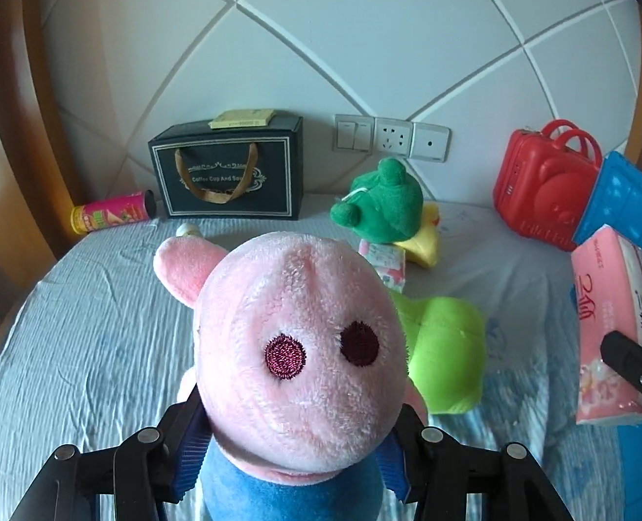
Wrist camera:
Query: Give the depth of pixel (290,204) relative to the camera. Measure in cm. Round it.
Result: It's roughly 56 cm from the lens.
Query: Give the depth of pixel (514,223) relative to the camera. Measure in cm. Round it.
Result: It's roughly 58 cm from the lens.
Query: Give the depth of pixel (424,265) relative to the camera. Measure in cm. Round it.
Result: It's roughly 48 cm from the lens.
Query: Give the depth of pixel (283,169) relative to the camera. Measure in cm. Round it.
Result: It's roughly 51 cm from the lens.
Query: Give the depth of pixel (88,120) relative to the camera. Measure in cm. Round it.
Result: It's roughly 50 cm from the lens.
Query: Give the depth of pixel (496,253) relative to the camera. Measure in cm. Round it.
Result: It's roughly 54 cm from the lens.
